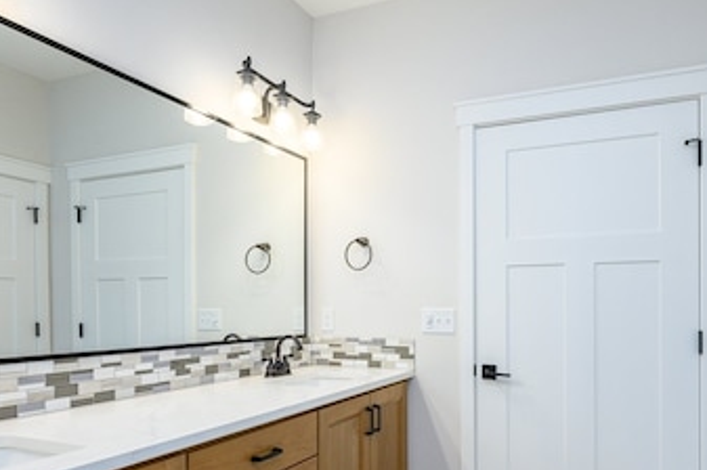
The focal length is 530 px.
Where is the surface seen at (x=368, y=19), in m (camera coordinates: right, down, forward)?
(0.10, -1.09, 2.91)

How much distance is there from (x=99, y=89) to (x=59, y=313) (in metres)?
0.74

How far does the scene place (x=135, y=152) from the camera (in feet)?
6.54

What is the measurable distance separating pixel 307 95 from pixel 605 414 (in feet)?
7.16

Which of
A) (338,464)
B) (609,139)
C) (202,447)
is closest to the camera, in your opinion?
(202,447)

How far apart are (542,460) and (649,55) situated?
1805mm

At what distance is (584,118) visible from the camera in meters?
2.30

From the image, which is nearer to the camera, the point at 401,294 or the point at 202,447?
the point at 202,447

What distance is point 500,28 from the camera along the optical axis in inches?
101

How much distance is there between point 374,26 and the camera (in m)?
2.88

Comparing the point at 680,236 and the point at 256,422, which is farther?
the point at 680,236

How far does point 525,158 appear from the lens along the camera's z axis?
2402 mm

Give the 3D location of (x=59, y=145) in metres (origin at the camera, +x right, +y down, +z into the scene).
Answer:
(-0.88, -0.25, 1.75)

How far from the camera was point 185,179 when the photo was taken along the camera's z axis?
2183 millimetres

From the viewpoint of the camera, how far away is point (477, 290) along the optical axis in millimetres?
2420

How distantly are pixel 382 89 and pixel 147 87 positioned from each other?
3.87 ft

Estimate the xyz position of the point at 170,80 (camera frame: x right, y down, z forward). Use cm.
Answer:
(-68, -57, 219)

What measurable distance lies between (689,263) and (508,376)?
2.92 feet

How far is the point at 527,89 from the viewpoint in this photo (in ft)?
8.02

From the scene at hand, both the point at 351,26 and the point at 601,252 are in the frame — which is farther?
the point at 351,26

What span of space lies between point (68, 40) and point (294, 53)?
4.11 ft

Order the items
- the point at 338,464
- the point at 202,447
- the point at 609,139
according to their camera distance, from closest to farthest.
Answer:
the point at 202,447, the point at 338,464, the point at 609,139

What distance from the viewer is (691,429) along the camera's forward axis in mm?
1923
